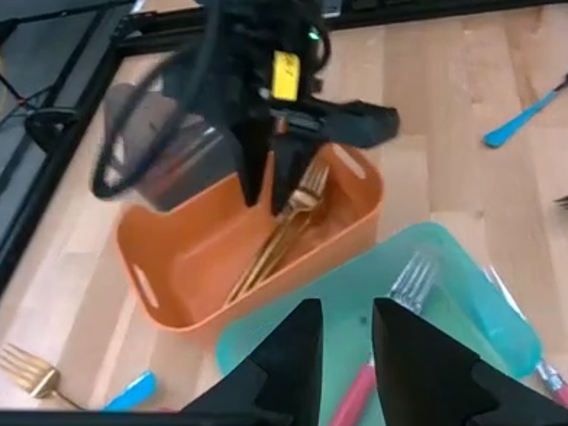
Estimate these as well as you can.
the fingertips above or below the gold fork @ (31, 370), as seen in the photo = above
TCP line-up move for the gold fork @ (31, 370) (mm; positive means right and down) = (-253, +201)
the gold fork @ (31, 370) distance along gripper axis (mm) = 253
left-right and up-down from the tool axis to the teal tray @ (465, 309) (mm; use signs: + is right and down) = (+116, +123)
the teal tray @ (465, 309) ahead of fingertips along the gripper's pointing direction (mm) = 225
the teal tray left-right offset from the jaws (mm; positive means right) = +116
